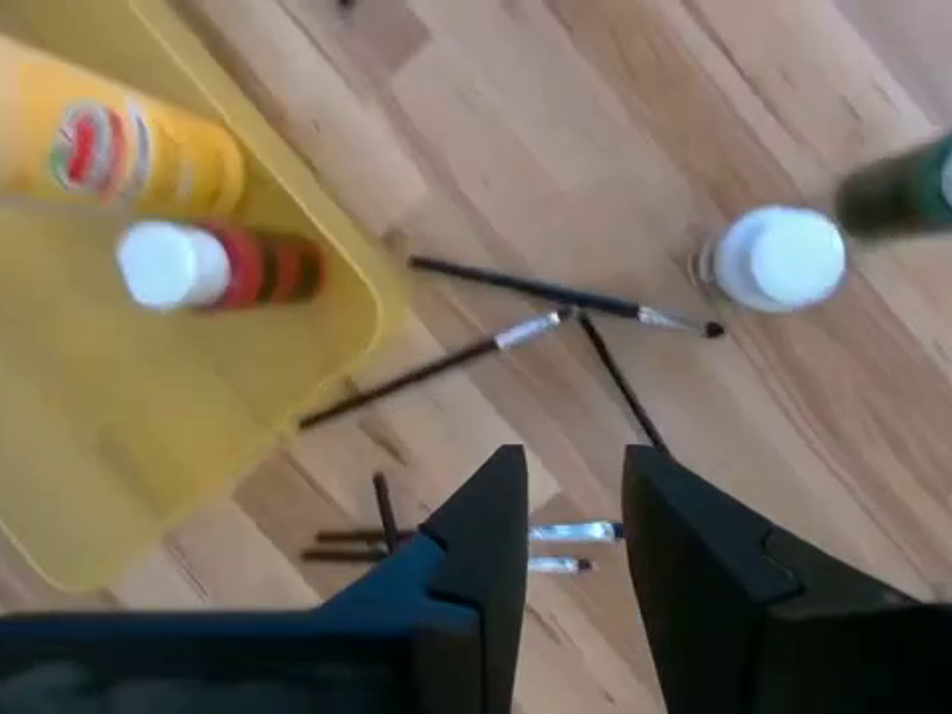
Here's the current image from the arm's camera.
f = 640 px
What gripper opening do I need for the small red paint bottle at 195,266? 1.1 in
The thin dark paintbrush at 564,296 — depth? 11.5 in
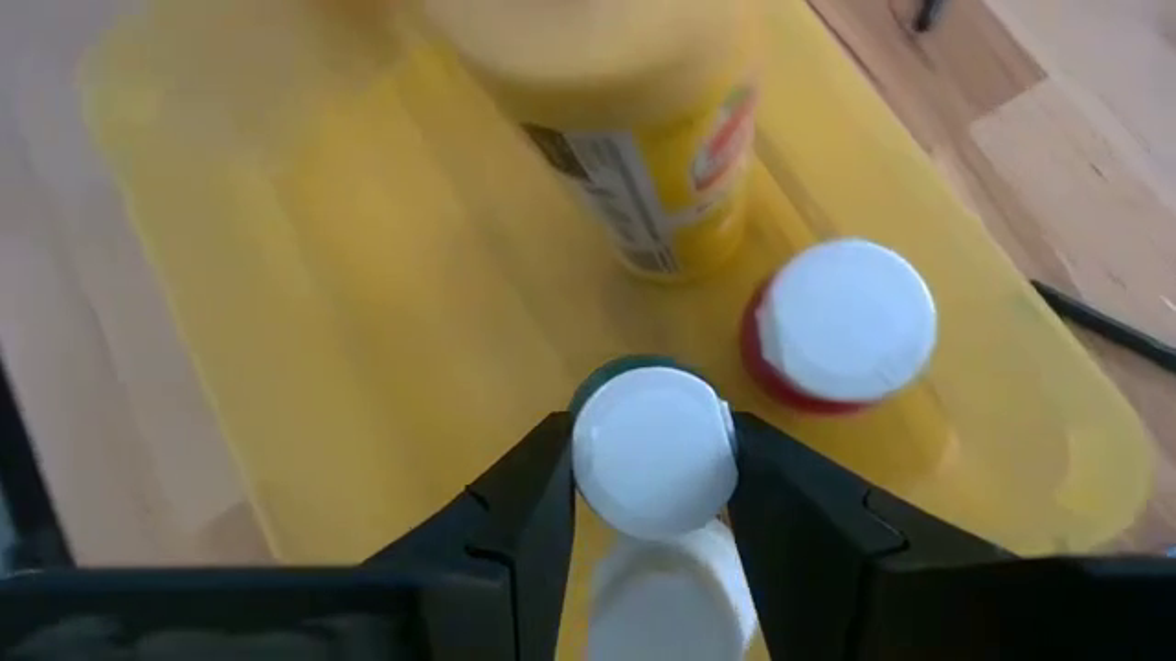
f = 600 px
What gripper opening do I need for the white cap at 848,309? 1.1 in
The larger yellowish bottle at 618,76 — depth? 3.0 in
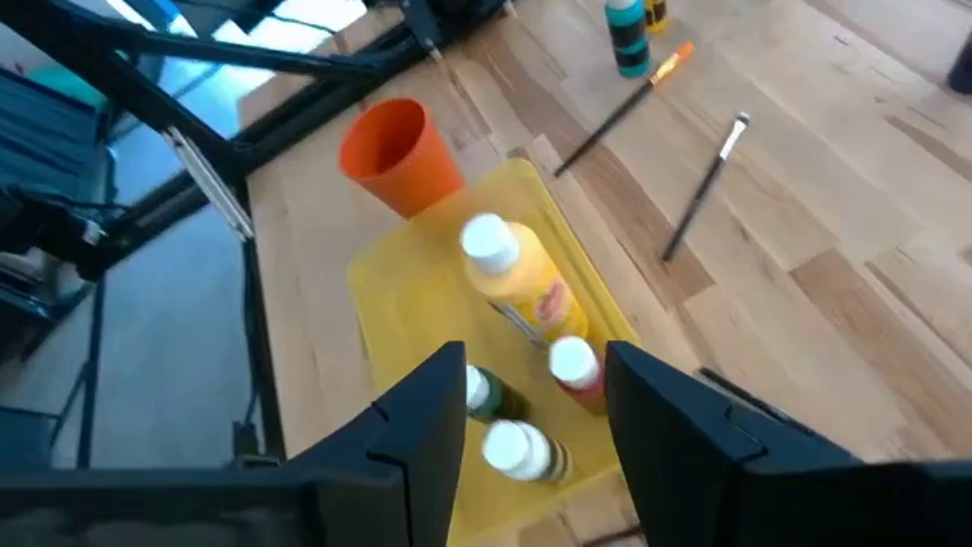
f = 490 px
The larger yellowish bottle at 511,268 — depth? 11.2 in
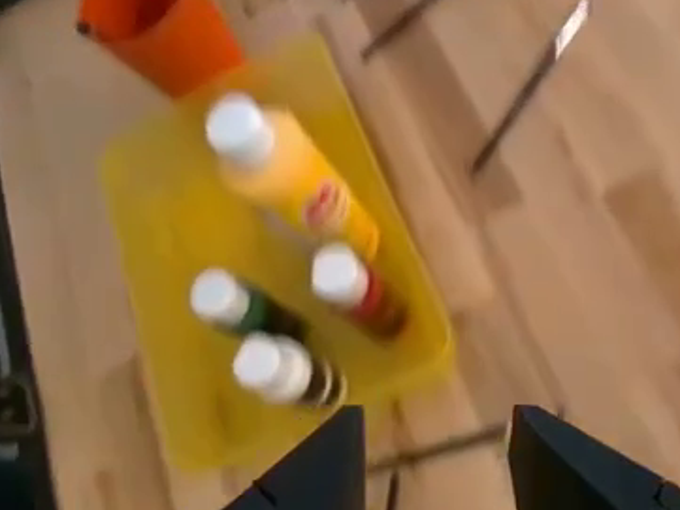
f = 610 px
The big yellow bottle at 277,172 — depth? 12.0 in
